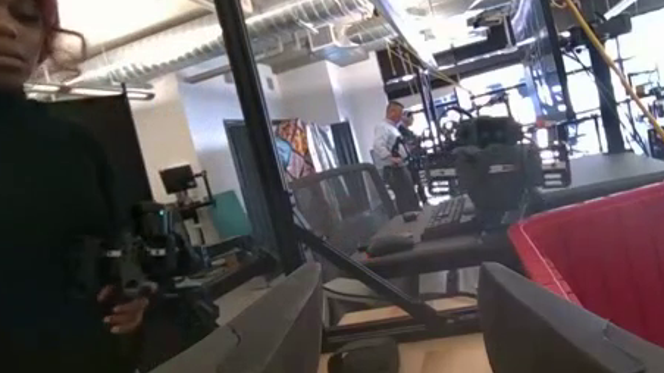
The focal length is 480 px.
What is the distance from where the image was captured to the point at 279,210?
2.655 feet

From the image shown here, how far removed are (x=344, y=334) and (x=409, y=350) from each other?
0.474 feet

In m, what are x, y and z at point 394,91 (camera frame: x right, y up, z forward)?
(0.732, 1.089, 5.502)

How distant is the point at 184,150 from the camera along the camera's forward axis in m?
5.079

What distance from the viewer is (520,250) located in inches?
18.10

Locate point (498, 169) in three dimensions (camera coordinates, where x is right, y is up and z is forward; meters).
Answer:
(0.227, 0.023, 0.634)

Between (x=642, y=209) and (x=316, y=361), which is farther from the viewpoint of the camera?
(x=642, y=209)

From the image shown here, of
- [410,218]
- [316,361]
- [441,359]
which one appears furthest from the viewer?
[410,218]

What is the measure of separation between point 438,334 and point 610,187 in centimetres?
49.6

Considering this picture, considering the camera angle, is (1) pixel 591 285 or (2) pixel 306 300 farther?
(1) pixel 591 285

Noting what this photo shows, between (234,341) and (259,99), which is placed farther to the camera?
(259,99)

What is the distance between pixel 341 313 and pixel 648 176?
0.690 metres

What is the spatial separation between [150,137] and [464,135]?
4.922 m

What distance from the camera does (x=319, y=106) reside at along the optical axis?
559.8cm

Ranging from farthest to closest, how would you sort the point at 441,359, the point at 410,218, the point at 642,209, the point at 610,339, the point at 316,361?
1. the point at 410,218
2. the point at 441,359
3. the point at 642,209
4. the point at 316,361
5. the point at 610,339

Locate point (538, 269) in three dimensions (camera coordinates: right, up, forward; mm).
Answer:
(173, -69, 386)

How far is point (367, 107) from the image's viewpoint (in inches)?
218.74

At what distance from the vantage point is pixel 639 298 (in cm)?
53.0

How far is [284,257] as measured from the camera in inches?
32.69

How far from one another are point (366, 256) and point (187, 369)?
1.176 metres

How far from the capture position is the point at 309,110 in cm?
560.8

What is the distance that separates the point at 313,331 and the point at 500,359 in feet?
0.122

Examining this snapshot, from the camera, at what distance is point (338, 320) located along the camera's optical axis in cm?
97.1
